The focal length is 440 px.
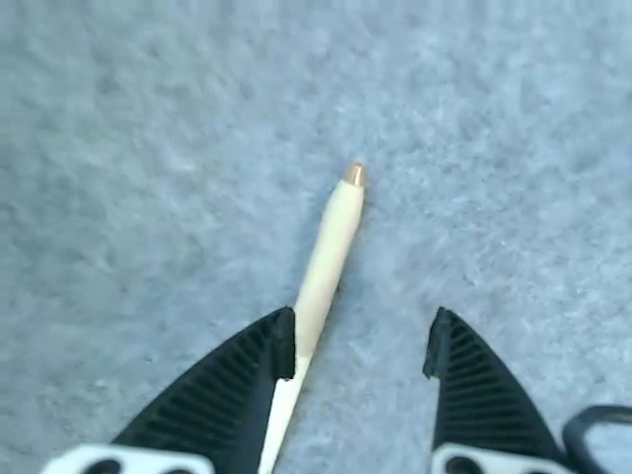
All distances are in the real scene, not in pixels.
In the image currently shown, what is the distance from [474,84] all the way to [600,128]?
41mm

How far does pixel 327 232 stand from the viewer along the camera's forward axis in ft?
0.462

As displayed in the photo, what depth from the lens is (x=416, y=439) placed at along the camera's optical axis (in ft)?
0.593

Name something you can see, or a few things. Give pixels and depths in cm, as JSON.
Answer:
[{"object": "cream pen", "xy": [330, 248], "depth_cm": 14.2}]

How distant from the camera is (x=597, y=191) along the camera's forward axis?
14.1 centimetres

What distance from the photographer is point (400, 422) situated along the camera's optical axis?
0.177m

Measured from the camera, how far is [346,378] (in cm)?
17.0

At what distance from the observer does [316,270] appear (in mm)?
146

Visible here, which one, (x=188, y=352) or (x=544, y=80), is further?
(x=188, y=352)

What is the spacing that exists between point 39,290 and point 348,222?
0.114 metres

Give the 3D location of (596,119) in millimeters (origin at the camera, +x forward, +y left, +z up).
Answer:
(133, -80, 35)

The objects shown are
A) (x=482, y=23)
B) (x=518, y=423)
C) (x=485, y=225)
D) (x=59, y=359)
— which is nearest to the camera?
(x=518, y=423)

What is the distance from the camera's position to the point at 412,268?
0.152 metres

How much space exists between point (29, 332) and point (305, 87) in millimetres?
136

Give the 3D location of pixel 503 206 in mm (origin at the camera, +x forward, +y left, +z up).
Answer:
(143, -56, 10)

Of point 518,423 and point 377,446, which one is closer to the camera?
point 518,423

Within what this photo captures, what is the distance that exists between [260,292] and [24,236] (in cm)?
8.2

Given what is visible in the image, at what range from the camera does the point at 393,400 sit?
0.174 metres
